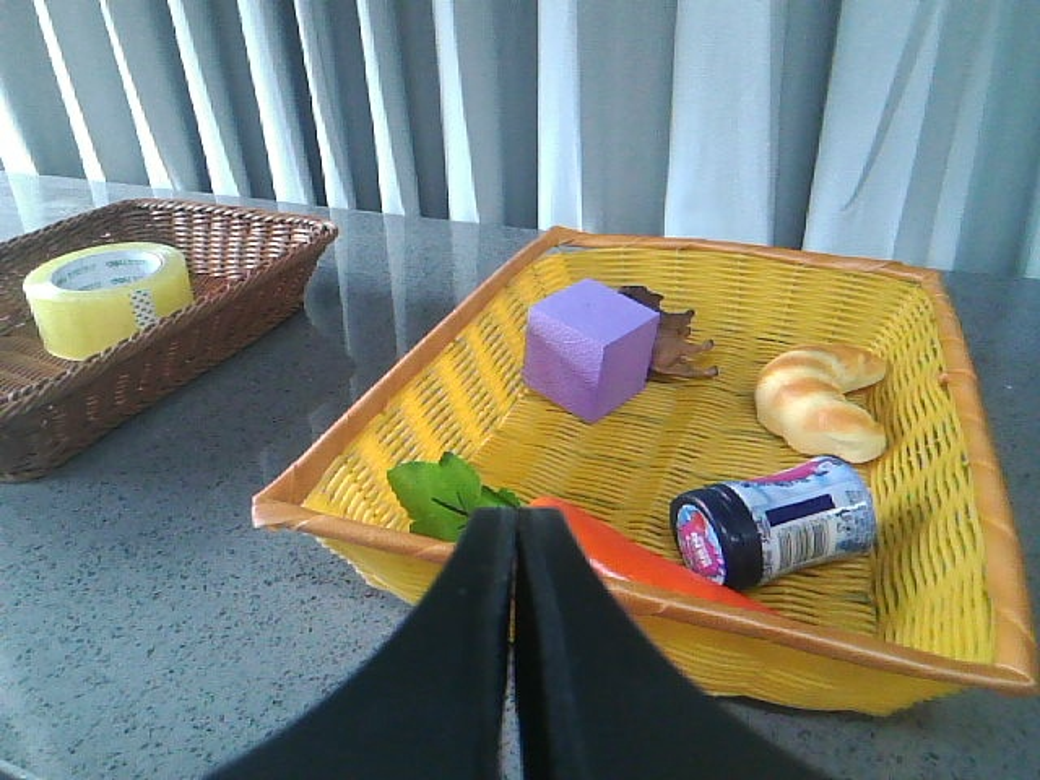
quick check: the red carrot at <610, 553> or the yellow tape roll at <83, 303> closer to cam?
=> the red carrot
